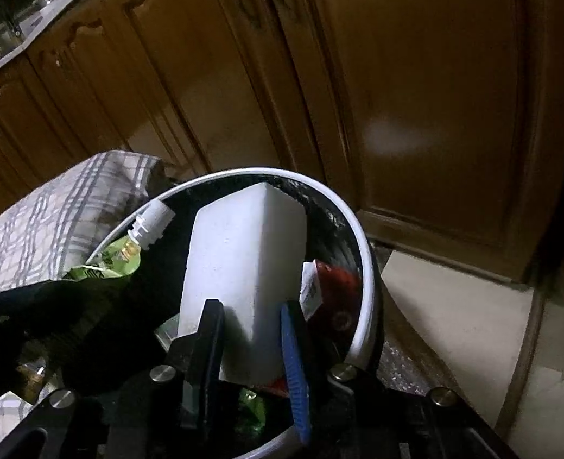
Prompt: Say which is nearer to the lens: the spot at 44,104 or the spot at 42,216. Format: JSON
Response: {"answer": "spot at 42,216"}

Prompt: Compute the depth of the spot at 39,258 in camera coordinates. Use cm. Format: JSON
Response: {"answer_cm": 29.0}

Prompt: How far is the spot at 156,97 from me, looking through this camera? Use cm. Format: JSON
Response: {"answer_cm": 80.3}

